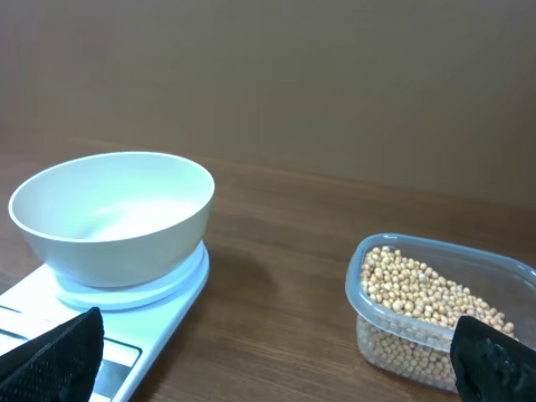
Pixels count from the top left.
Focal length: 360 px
Which direction must the bowl @ column 109, row 210 be moved, horizontally, to be centred in the photograph? Answer in JSON. Answer: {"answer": "right"}
is the robot hand on the right or left of the scale @ column 144, row 308 in this shot? Answer in JSON. Answer: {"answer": "right"}
Up or down in the image: which way must the bowl @ column 109, row 210 move to reach the scale @ column 144, row 308? Answer in JSON. Answer: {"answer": "down"}
Picture the gripper moving 16 cm forward the way it points: would its fingertips end up past the bowl @ column 109, row 210? Answer in JSON. Answer: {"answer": false}
